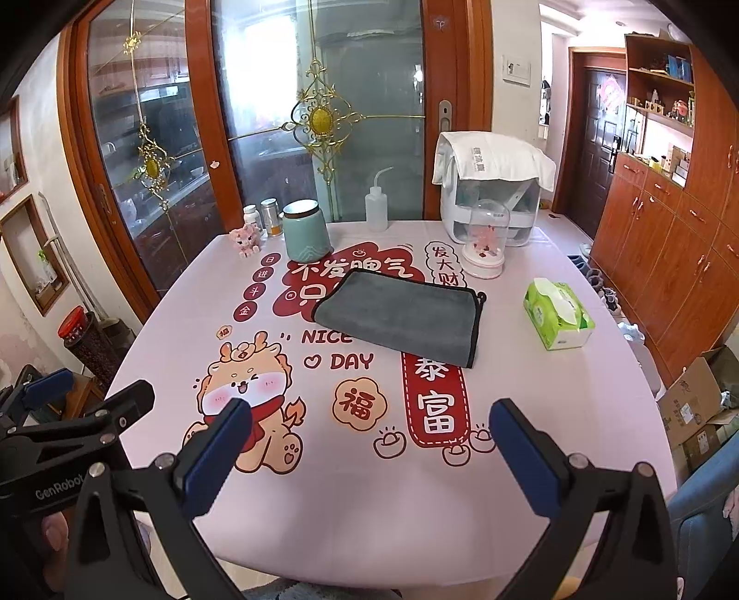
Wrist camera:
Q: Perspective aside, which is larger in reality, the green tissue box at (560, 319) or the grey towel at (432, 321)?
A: the grey towel
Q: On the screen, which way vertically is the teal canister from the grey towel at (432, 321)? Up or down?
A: up
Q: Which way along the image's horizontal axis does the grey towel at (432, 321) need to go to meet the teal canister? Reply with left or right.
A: left
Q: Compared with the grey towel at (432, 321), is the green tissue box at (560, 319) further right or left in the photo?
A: right
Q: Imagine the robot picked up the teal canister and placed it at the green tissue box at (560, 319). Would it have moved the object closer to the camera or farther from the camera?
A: closer
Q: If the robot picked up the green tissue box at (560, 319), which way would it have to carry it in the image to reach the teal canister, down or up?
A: up
